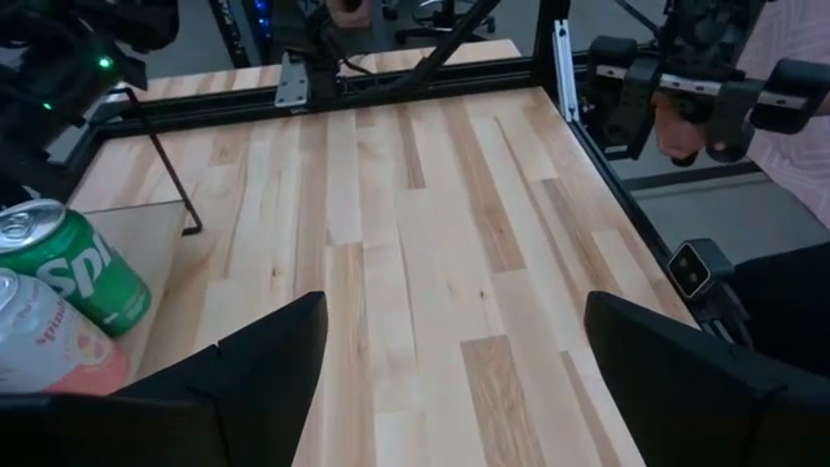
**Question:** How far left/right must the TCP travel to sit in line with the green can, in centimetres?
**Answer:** 27.2 centimeters to the left

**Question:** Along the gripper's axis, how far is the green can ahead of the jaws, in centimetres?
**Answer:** 18.0 centimeters

